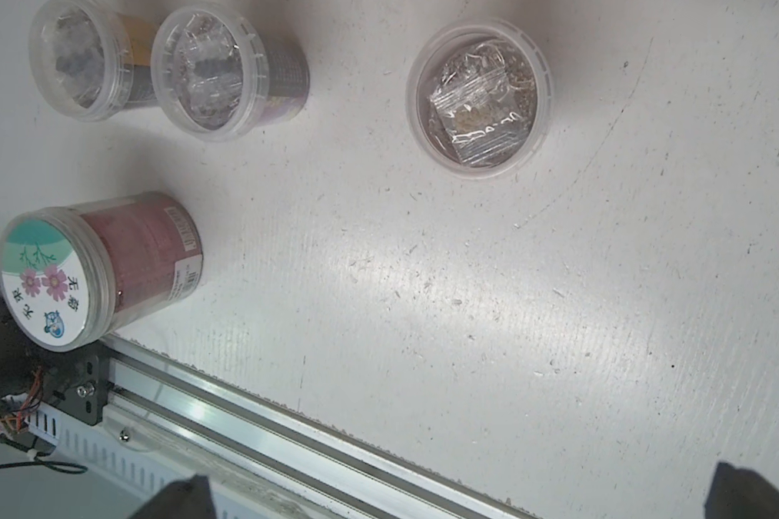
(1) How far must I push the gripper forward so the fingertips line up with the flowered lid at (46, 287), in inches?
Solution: 7.5
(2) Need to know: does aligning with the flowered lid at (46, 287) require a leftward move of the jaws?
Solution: Yes
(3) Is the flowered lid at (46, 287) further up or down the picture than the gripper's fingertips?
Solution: Up
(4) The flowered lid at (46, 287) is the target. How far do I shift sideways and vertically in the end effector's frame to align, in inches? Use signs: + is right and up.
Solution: (-9.1, -3.6)
